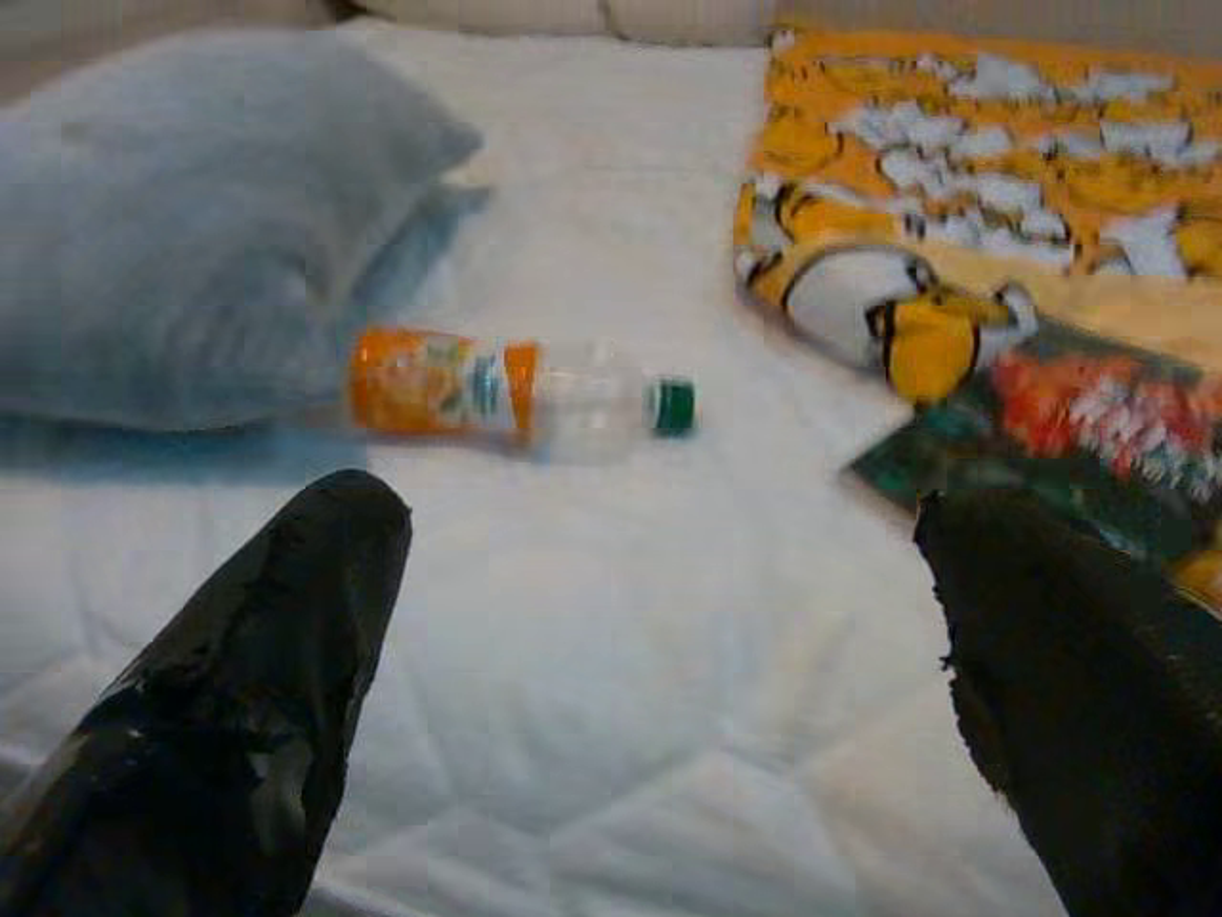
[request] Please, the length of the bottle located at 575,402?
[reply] about 17.6 centimeters
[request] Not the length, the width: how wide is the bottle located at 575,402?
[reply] about 5.3 centimeters
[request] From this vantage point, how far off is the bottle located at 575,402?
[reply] about 40.4 centimeters
